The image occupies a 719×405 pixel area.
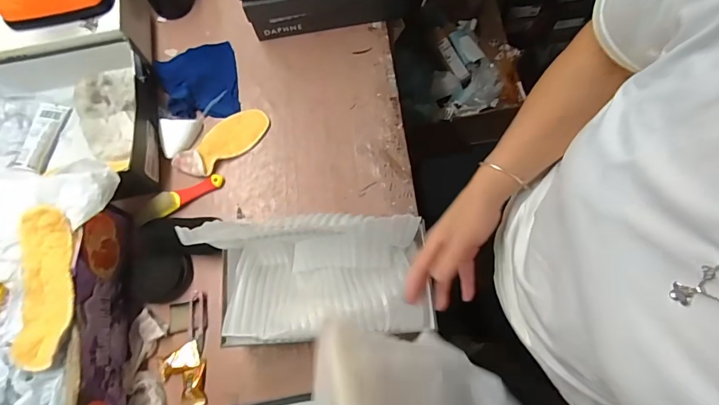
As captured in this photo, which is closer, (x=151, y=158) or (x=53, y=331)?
(x=53, y=331)

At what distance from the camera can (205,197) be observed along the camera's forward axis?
698 millimetres

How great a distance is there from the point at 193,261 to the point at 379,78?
1.509 ft

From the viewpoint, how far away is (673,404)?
0.794ft

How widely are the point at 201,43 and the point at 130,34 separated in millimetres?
130

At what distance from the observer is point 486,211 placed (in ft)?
1.532

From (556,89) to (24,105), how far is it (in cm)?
89.6

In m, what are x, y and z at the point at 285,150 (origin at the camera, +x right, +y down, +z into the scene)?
(-0.133, -0.094, 0.730)

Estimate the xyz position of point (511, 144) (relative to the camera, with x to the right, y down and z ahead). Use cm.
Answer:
(16.8, -6.4, 44.9)

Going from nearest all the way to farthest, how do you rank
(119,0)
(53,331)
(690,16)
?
(690,16), (53,331), (119,0)

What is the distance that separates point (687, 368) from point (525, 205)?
9.98 inches

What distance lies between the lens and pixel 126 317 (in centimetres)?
64.2

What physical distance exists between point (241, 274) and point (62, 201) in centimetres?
25.4

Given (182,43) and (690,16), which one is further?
(182,43)

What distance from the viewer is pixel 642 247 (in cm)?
25.6

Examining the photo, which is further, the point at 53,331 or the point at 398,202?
the point at 398,202

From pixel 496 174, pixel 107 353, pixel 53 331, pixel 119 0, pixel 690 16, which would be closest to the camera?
pixel 690 16

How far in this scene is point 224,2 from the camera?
31.73 inches

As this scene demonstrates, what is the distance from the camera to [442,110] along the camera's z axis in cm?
109.3

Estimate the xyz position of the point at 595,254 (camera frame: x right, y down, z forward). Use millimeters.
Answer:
(171, 38, 293)

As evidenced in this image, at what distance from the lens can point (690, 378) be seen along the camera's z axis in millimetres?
232

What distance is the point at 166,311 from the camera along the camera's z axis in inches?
25.53

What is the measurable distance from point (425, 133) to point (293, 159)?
535 mm
